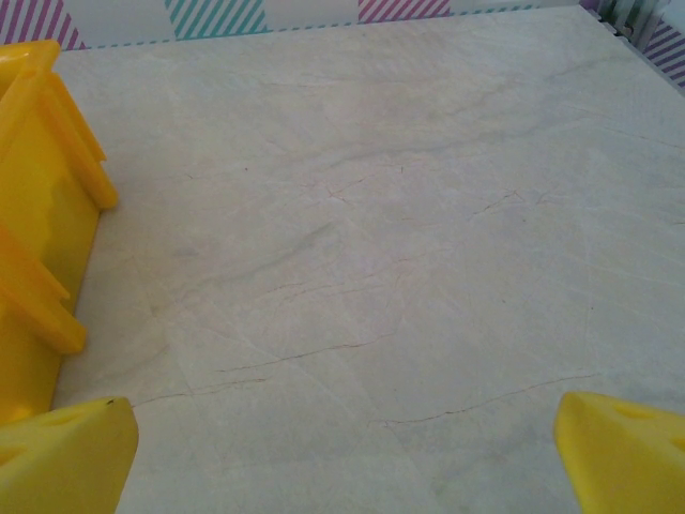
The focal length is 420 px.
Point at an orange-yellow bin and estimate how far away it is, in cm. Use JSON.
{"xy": [56, 187], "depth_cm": 18.7}
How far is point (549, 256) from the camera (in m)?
0.197
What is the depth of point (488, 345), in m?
0.170
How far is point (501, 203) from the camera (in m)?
0.221
